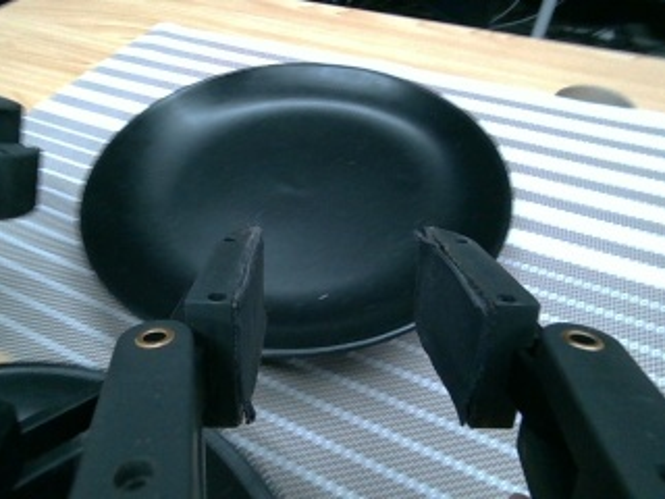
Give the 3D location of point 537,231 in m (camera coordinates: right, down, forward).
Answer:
(0.104, -0.009, 0.237)

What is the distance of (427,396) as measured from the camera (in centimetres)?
17.9

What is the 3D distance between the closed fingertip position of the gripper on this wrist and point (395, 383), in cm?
8.7

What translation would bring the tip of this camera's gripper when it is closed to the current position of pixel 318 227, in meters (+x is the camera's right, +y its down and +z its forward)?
(-0.009, -0.017, 0.114)

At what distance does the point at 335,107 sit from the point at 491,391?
0.240 m

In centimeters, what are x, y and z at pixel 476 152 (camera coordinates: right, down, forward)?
(7.5, -5.1, 24.2)

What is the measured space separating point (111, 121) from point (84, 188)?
107 mm

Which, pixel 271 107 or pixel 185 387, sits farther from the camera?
pixel 271 107

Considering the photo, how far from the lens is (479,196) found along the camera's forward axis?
0.740 ft

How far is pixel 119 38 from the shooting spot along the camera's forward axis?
38.7 cm

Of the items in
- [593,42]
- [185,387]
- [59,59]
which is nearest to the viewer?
[185,387]

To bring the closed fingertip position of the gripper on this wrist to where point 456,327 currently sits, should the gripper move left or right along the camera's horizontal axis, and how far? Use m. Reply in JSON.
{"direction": "right", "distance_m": 0.021}

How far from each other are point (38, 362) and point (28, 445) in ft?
0.350

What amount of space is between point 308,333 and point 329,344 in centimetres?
1.3

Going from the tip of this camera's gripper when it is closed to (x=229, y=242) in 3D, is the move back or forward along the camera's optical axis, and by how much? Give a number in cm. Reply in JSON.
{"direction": "back", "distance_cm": 1.9}

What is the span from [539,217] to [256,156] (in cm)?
15.8

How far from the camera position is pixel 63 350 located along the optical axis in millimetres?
190

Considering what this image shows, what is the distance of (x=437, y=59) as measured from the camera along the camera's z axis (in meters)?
0.355

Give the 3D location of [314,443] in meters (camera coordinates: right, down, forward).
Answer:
(-0.007, 0.072, 0.167)

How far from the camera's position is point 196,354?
0.067 m

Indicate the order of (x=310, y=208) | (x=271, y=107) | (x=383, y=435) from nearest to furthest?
(x=383, y=435), (x=310, y=208), (x=271, y=107)

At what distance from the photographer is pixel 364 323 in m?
0.178

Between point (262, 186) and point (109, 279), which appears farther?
point (262, 186)

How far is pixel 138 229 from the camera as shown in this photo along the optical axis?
0.717ft

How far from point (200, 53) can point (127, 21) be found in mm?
106

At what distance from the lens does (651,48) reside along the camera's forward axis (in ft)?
5.309

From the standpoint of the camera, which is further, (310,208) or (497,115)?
(497,115)
